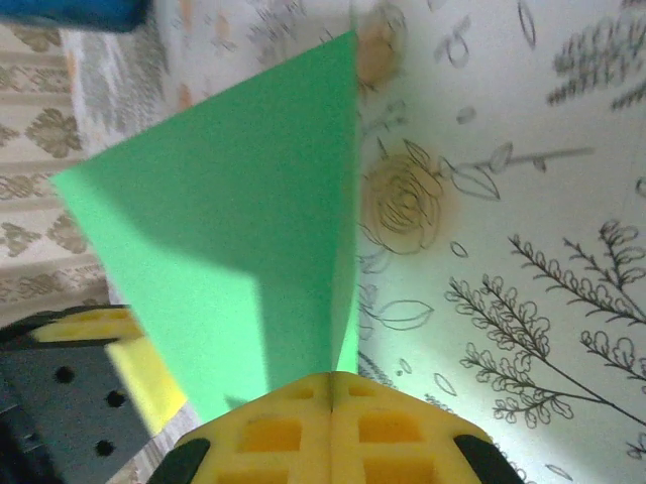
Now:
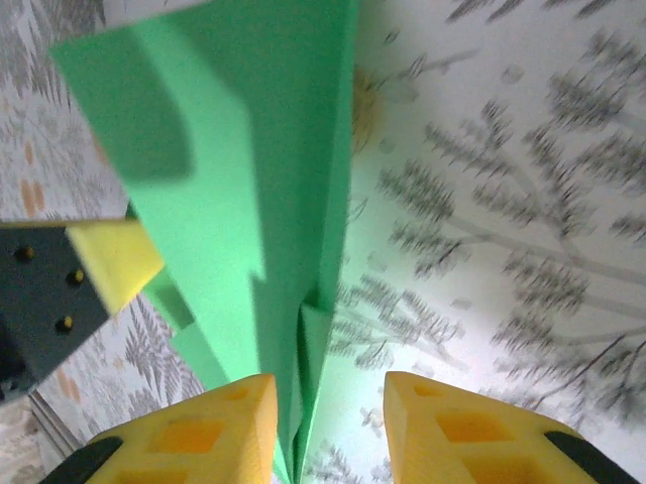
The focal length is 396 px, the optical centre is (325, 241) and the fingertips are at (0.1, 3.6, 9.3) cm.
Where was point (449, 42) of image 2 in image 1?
[549, 133]
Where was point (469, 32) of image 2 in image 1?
[580, 122]
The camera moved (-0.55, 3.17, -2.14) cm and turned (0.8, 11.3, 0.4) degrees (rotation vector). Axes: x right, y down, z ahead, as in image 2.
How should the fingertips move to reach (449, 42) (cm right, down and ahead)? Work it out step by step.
Same point in image 1: (549, 133)
Lens distortion: small
Corrected for the turn = (549, 133) rotated by (-0.8, -11.3, -0.4) degrees = (454, 147)
Parallax in y = 147 - 42 = 105 px
Pixels from centre = 147 - 241 = -94 px
Depth = (focal length * move down - pixels from centre * move ahead) / parallax = (396 * 3.17 - (-94) * (-2.14)) / 105 = (1255.32 - 201.16) / 105 = 1054.16 / 105 = 10.0 cm
Right of the camera = (x - centre x) * depth / focal length = (449 - 325) * 10.0 / 396 = 3.1 cm
Down from the camera = (y - centre y) * depth / focal length = (42 - 241) * 10.0 / 396 = -5.0 cm
Offset = (right, down, depth) - fingertips = (3.1, -5.0, 10.0) - (0.1, 3.6, 9.3) = (3.0, -8.6, 0.7) cm
Between the fingers? no
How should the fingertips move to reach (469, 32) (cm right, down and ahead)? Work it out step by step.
Same point in image 1: (580, 122)
Lens distortion: small
Corrected for the turn = (580, 122) rotated by (-0.8, -11.3, -0.4) degrees = (479, 138)
Parallax in y = 138 - 32 = 106 px
Pixels from centre = 138 - 241 = -103 px
Depth = (focal length * move down - pixels from centre * move ahead) / parallax = (396 * 3.17 - (-103) * (-2.14)) / 106 = (1255.32 - 220.42) / 106 = 1034.9 / 106 = 9.8 cm
Right of the camera = (x - centre x) * depth / focal length = (469 - 325) * 9.8 / 396 = 3.6 cm
Down from the camera = (y - centre y) * depth / focal length = (32 - 241) * 9.8 / 396 = -5.2 cm
Offset = (right, down, depth) - fingertips = (3.6, -5.2, 9.8) - (0.1, 3.6, 9.3) = (3.5, -8.8, 0.5) cm
Between the fingers? no
